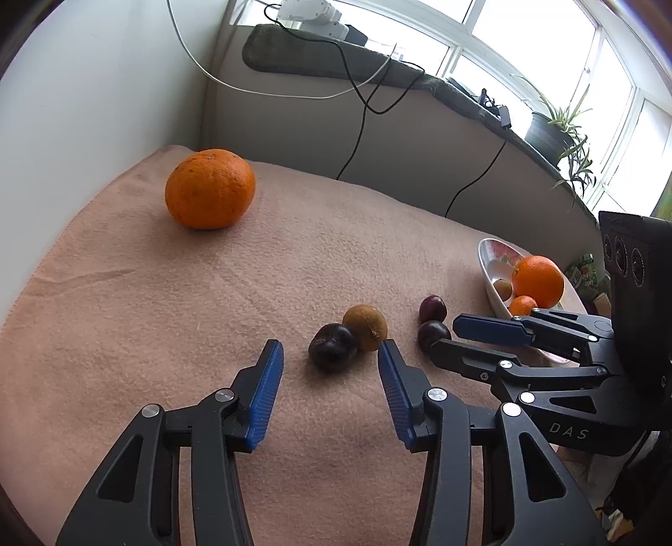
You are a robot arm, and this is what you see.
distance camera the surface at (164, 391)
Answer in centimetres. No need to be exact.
10 centimetres
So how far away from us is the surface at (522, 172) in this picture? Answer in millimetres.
420 millimetres
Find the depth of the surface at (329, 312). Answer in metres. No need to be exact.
0.17 metres
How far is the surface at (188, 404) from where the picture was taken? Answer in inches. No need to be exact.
4 inches
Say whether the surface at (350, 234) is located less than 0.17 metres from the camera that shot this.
no
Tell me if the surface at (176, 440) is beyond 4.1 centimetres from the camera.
yes
